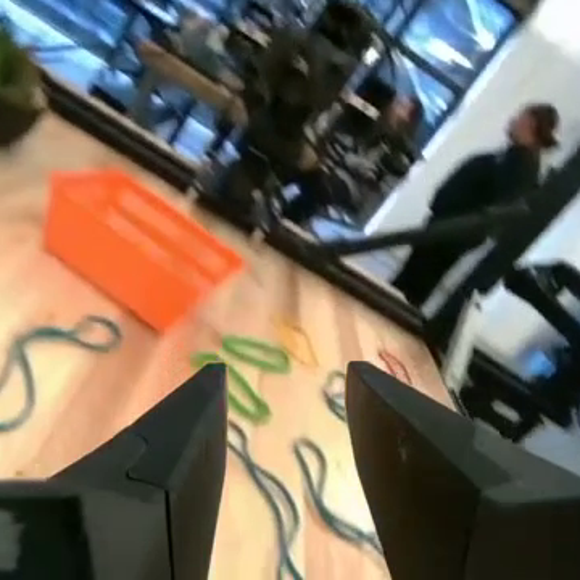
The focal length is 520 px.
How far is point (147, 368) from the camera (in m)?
0.37
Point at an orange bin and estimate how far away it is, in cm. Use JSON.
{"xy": [121, 236], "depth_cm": 39.0}
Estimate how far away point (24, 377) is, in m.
0.30
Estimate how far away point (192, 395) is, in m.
0.09
